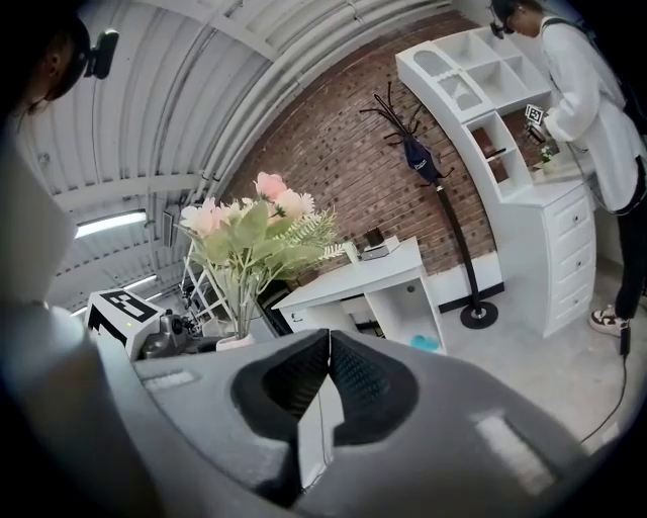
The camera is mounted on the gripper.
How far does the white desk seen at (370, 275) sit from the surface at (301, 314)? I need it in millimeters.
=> Roughly 659 mm in a straight line.
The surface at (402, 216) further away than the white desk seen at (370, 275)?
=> yes
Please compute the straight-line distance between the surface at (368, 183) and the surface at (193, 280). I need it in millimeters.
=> About 3017 mm apart.
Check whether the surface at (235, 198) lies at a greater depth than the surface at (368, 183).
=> yes
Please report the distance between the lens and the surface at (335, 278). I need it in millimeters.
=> That's 1202 mm.
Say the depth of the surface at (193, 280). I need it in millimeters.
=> It's about 2175 mm away.
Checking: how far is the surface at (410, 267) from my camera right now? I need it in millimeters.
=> I'd say 638 mm.
